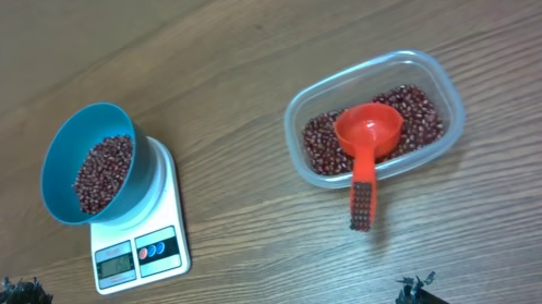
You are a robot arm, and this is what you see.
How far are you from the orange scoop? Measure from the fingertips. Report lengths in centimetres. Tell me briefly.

Close to 32.1 centimeters.

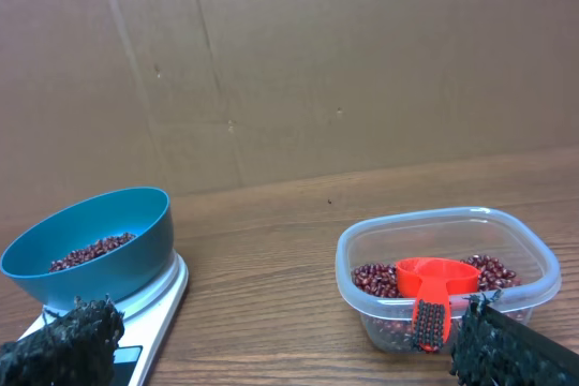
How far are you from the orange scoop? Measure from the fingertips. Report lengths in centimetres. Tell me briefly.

Close to 18.6 centimeters.

